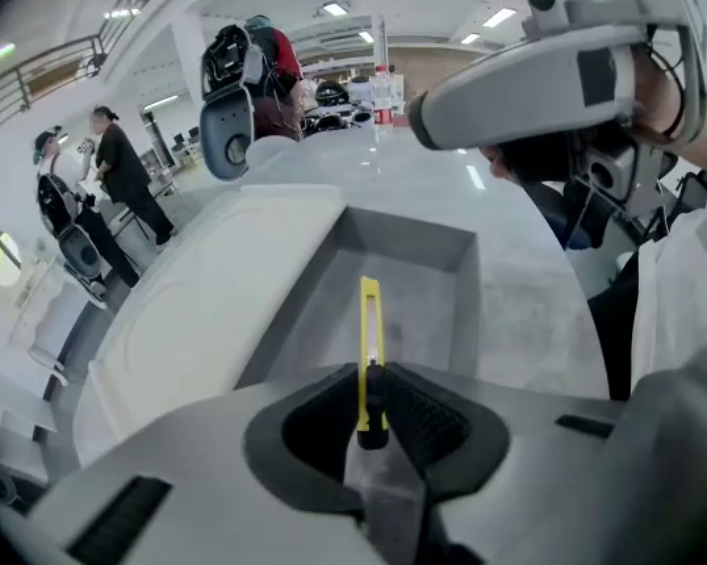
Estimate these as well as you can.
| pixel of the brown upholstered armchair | not visible |
| yellow utility knife (x, y) | (369,327) |
